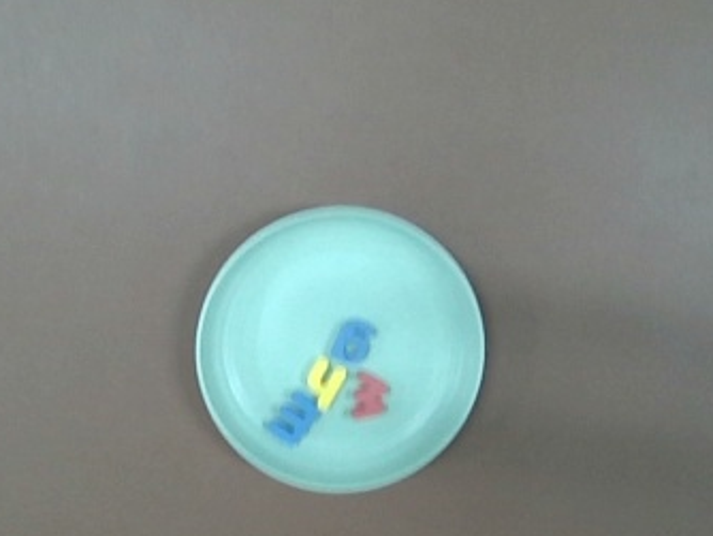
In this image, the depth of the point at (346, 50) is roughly 57.5 centimetres.
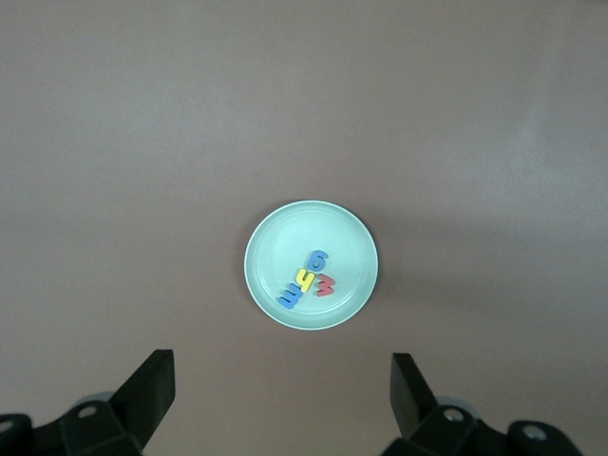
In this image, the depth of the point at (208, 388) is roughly 60.8 centimetres.
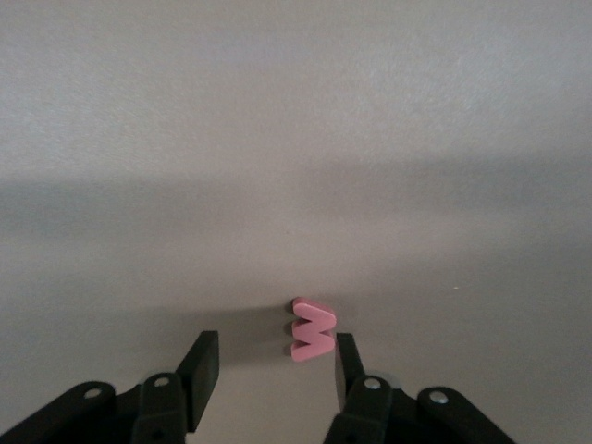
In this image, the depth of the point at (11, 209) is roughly 18.3 centimetres.
